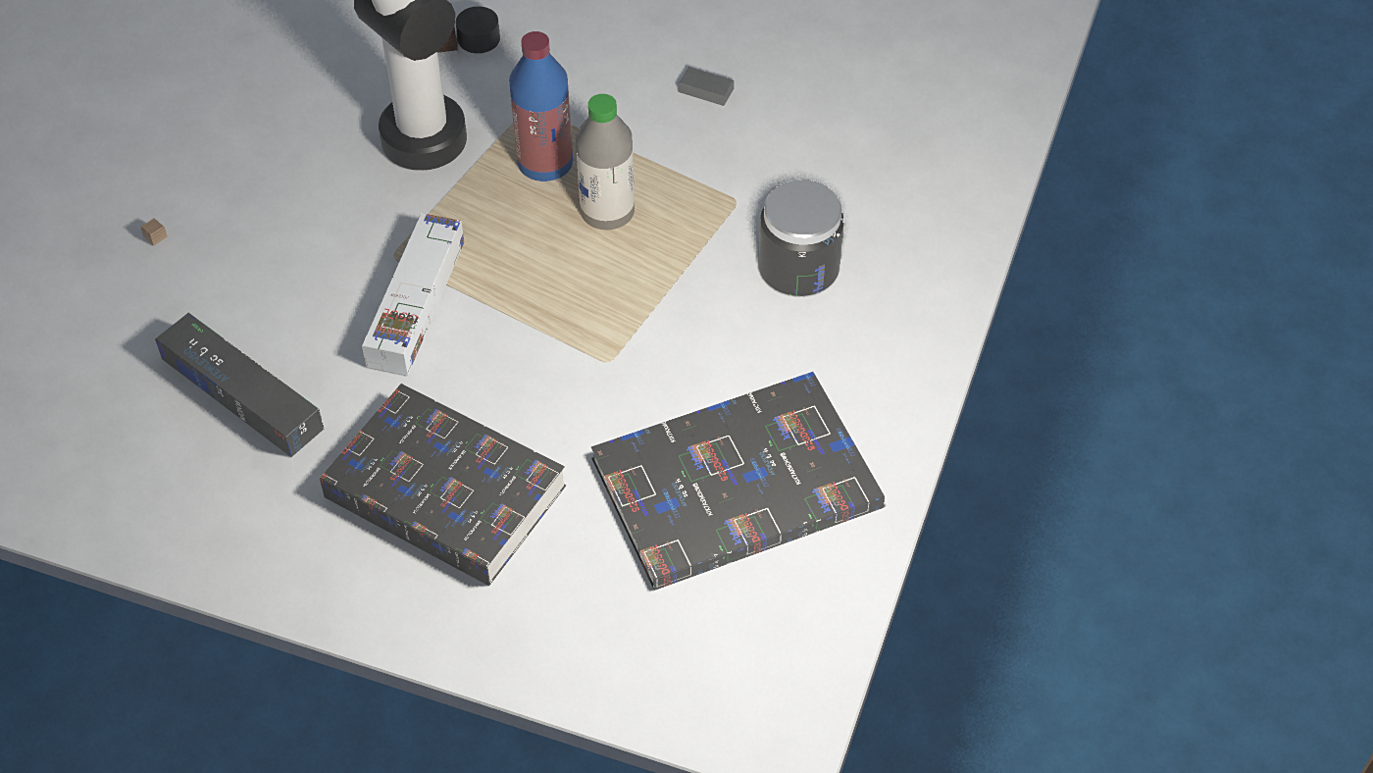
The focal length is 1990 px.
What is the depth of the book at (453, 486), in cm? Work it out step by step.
True size ≈ 20.5 cm
Opposite edges: (356, 434), (533, 529)
Size in the image = √((533 − 356)² + (529 − 434)²) = 201 px
Distance from the camera = focal length × true size ÷ size in the image = 1990 × 20.5 ÷ 201 = 203.0 cm
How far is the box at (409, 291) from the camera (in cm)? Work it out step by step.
True size ≈ 5.6 cm
Opposite edges: (389, 283), (438, 304)
Size in the image = √((438 − 389)² + (304 − 283)²) = 53 px
Distance from the camera = focal length × true size ÷ size in the image = 1990 × 5.6 ÷ 53 = 210.3 cm
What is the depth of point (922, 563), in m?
2.69
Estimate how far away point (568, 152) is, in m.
2.22
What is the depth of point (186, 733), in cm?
254.0
